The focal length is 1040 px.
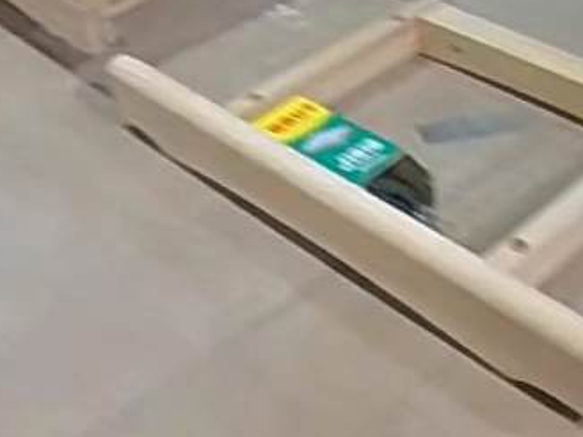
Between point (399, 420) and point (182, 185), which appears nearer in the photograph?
point (399, 420)

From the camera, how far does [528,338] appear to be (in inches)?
26.65

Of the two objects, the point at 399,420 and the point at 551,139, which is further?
the point at 551,139

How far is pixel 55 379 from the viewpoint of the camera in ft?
2.307

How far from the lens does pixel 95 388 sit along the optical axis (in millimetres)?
700

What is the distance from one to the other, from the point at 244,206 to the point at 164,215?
67 mm

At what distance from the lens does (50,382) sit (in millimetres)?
702

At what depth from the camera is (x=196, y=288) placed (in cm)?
77.8

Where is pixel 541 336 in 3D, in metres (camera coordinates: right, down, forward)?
(0.152, 0.072, 0.669)

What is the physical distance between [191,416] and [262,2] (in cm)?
56.3

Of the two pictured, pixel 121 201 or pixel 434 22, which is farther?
pixel 434 22

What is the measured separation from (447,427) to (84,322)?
0.259 meters

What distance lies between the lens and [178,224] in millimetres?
835

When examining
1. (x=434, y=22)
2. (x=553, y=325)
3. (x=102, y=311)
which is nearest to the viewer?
(x=553, y=325)

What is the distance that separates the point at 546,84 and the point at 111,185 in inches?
15.77

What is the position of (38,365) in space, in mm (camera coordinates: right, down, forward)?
(-175, 102, 711)

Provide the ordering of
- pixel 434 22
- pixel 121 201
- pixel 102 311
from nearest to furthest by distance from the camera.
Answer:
pixel 102 311 < pixel 121 201 < pixel 434 22

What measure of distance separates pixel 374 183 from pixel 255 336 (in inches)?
6.37

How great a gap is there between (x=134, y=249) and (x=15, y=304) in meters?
0.105

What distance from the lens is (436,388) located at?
719mm

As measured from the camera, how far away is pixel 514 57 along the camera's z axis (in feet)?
3.174

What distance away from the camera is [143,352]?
72.7cm

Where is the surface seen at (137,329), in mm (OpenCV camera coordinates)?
(-110, 80, 741)
